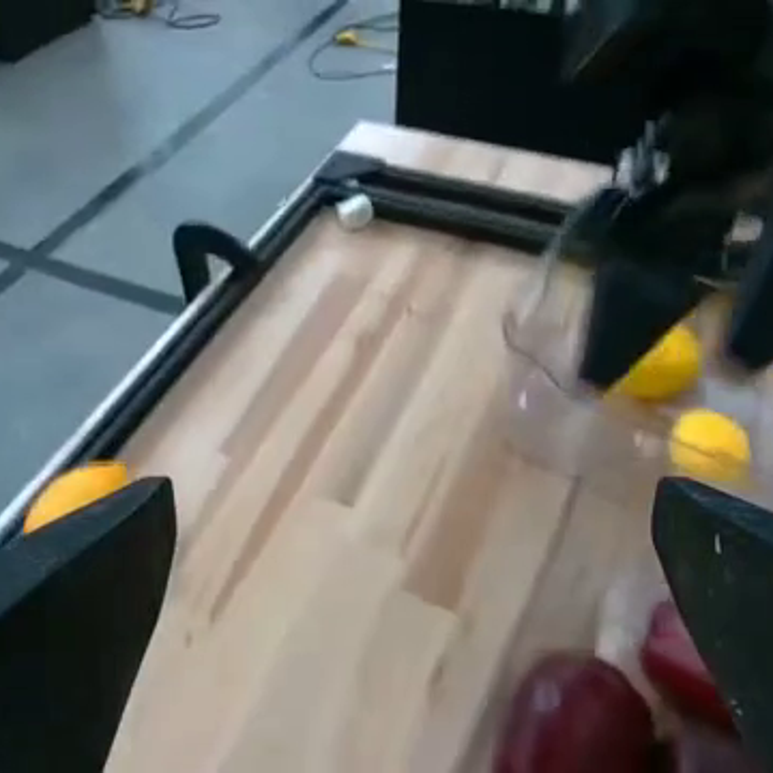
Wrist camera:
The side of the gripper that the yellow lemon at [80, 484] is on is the left.
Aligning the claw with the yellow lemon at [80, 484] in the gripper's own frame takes 19.3 cm to the left and 15.5 cm down.
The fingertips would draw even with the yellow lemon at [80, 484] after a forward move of 30.8 cm.
